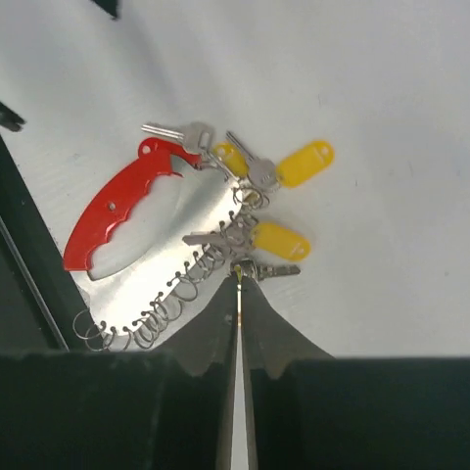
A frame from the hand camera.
If the robot grabbed at the view's centre and missed the yellow tag at [313, 157], on which side of the yellow tag at [313, 157] did that attempt land, right or left? left
Drag the yellow tag at [313, 157] horizontally toward the nearest side edge of the frame. Which of its sides is at the front, left or right? right
